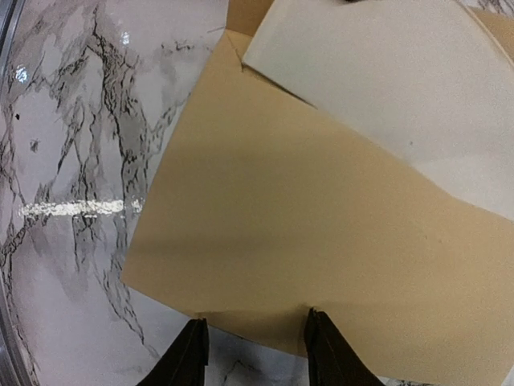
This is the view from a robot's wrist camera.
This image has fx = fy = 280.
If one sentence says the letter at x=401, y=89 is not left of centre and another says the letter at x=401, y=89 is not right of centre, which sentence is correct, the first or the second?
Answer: the first
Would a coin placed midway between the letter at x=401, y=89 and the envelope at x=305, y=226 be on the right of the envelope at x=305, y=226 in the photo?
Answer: yes
